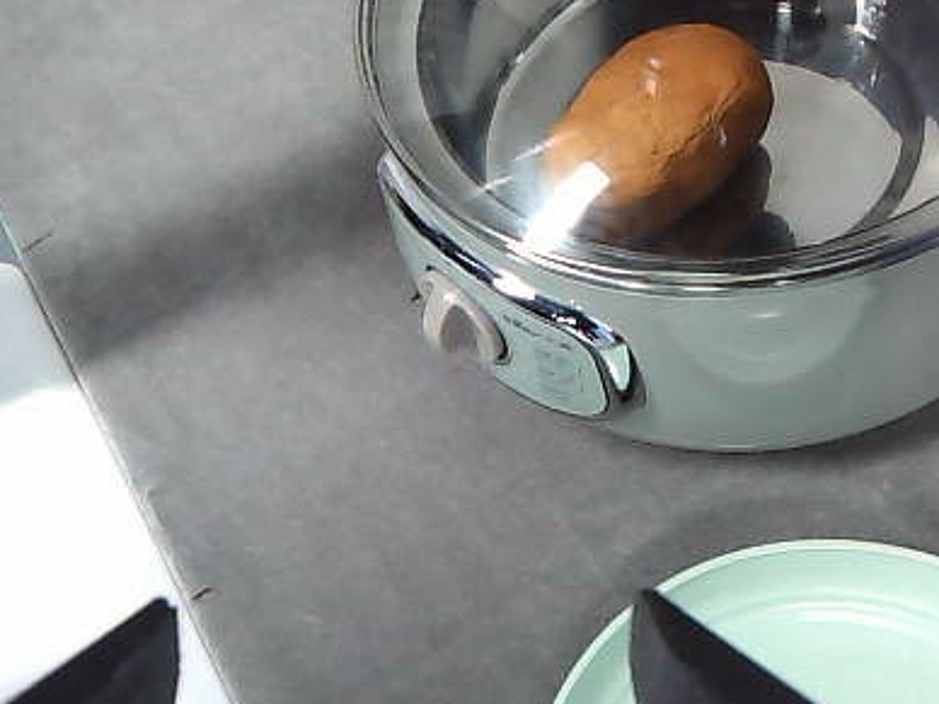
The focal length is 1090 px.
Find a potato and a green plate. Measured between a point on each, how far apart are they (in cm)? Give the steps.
Potato: at (661, 124), depth ≈ 37.1 cm
Green plate: at (930, 656), depth ≈ 36.2 cm
Offset in the image plane ≈ 19.7 cm
Depth offset = 37.1 - 36.2 = 0.9 cm
Total distance = √(offset in the image plane² + depth offset²) = √(19.7² + 0.9²) = 19.7 cm
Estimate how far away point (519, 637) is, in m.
0.41
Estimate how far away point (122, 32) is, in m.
0.62
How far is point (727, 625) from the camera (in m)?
0.38
